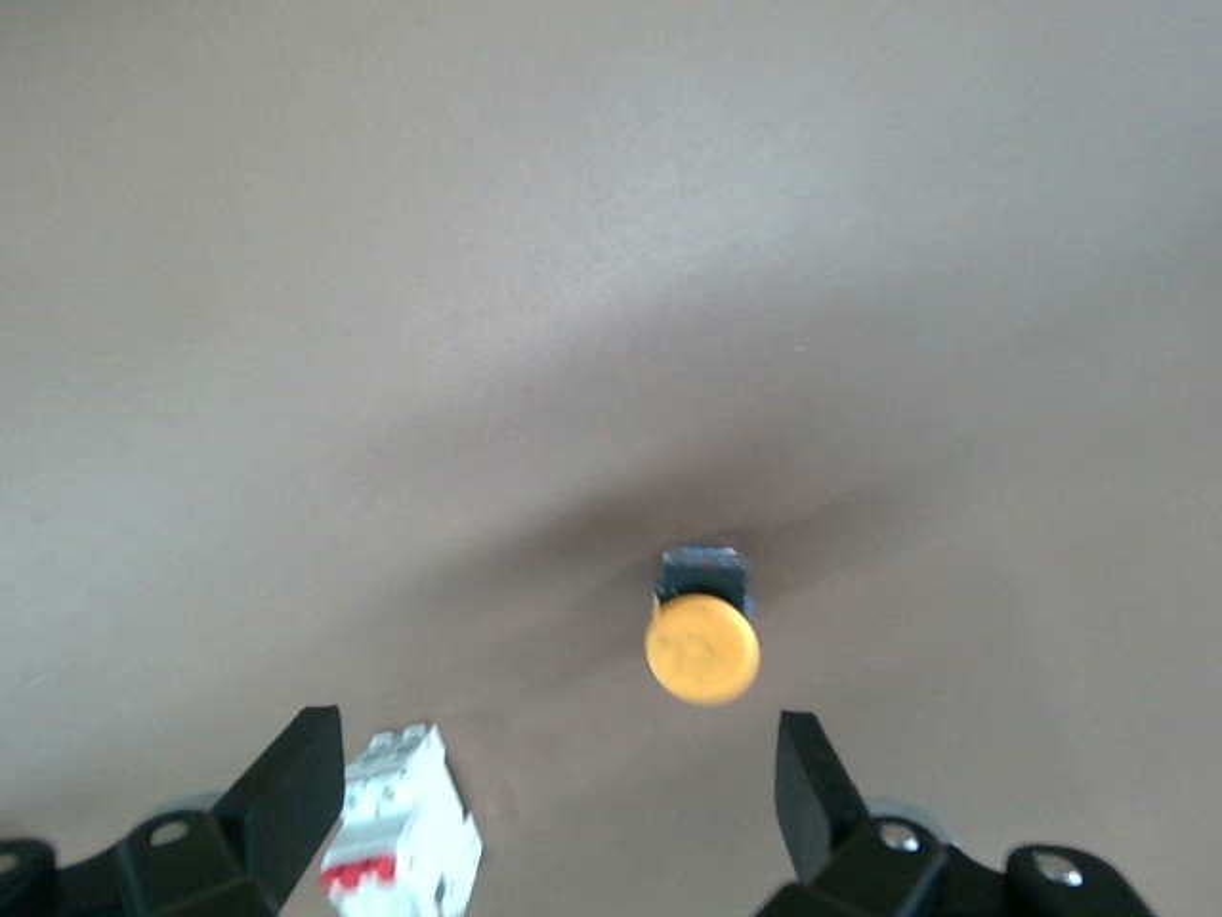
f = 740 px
[request] open gripper how much for the yellow button, in millimeters? Digits only.
[reply] 37
[request] What's the depth of the yellow button in this frame, in millimeters? Digits only.
[reply] 259
